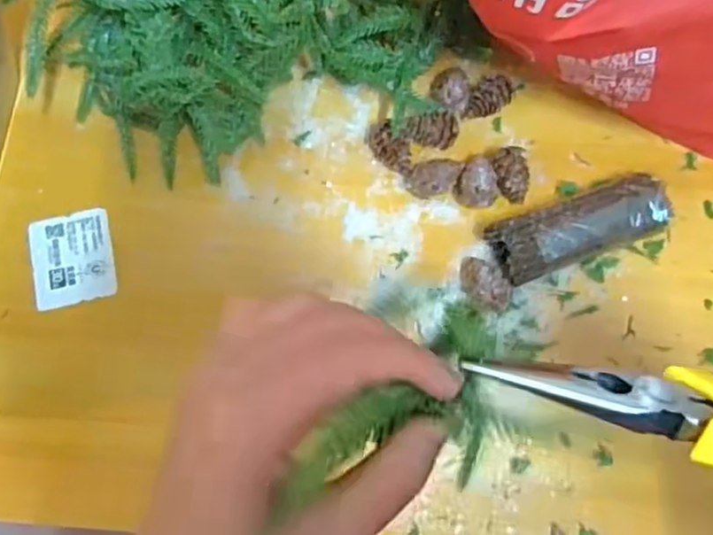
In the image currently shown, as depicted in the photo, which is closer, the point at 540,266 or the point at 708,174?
the point at 540,266

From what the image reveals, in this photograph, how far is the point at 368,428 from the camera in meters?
0.184

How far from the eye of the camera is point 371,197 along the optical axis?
426 millimetres

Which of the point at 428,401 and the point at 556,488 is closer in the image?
the point at 428,401

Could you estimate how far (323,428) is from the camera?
180mm

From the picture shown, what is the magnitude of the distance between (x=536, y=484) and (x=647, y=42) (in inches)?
9.52

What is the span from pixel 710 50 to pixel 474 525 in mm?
282

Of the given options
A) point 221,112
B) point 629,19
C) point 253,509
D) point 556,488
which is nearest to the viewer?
point 253,509

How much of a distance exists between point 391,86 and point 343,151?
0.051 meters

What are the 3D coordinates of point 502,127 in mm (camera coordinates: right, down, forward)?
(97, -93, 444)

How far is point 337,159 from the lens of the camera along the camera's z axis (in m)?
0.434

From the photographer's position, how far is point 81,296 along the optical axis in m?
0.406

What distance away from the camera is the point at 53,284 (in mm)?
407

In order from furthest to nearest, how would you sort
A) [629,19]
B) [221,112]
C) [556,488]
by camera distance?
[221,112]
[556,488]
[629,19]

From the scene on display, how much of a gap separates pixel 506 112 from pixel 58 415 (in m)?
0.338

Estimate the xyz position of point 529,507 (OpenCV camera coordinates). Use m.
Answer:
(0.095, 0.132, 0.370)

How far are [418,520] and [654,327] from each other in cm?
18.1

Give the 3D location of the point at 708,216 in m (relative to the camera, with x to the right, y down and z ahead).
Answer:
(0.222, -0.032, 0.428)

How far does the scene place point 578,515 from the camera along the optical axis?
0.369m

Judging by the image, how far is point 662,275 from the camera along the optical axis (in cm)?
41.4

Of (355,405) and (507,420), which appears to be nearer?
(355,405)

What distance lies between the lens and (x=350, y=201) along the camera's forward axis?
424 mm

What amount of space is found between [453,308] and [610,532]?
0.148m
